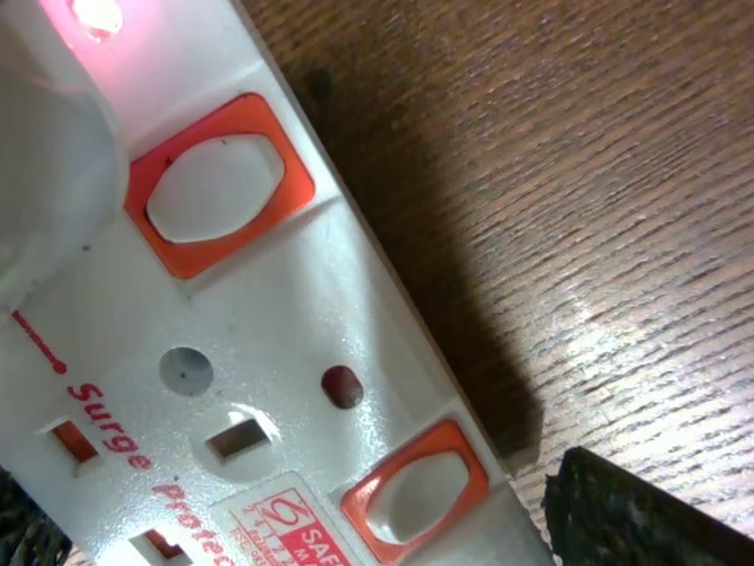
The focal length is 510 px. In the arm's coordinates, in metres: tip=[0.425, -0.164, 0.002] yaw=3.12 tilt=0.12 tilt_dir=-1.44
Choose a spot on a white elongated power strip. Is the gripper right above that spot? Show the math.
White elongated power strip: pixel (211, 400)
Going straight down, the gripper lands at: (314, 468)
Offset right in the picture ≈ -0.014 m
Offset up in the picture ≈ 0.026 m
Picture right, in the arm's axes = (cos(yaw), sin(yaw)) = (cos(3.12), sin(3.12)) = (-1.000, 0.022)
Picture up, in the arm's axes = (-sin(yaw), cos(yaw)) = (-0.022, -1.000)
Move = offset right × picture right + offset up × picture up = -0.014 × (-1.000, 0.022) + 0.026 × (-0.022, -1.000) = (0.013, -0.026) m
New position = tip + move = (0.425, -0.164) + (0.013, -0.026) = (0.438, -0.190) m
Distance to move = √(0.013² + (-0.026)²) = 0.029 m
Lined up (within 0.02 m)? 0.029 ≥ 0.02, so no
